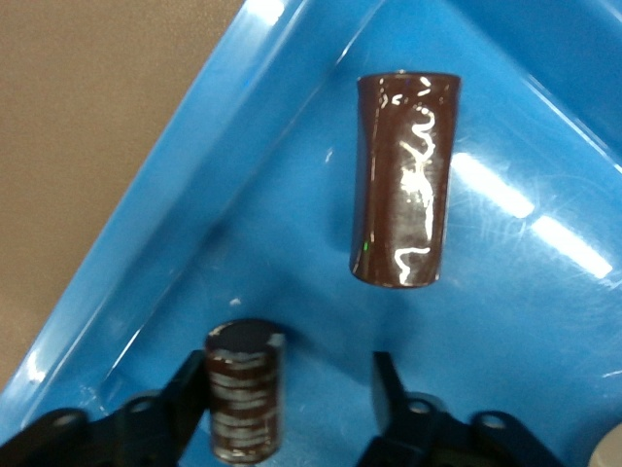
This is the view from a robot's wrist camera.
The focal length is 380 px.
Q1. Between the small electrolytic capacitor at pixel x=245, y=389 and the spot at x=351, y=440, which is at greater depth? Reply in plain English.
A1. The spot at x=351, y=440 is deeper.

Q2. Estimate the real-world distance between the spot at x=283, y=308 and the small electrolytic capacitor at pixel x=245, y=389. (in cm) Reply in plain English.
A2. Around 3.4 cm, point to point.

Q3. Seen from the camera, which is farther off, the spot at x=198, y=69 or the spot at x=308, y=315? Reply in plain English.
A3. The more distant is the spot at x=308, y=315.

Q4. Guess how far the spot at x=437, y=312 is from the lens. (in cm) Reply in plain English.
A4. I'd say 14.6 cm.

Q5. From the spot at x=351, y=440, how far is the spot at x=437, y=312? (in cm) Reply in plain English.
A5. About 7.2 cm apart.

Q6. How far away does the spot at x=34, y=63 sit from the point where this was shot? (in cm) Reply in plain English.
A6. About 13.4 cm from the camera.

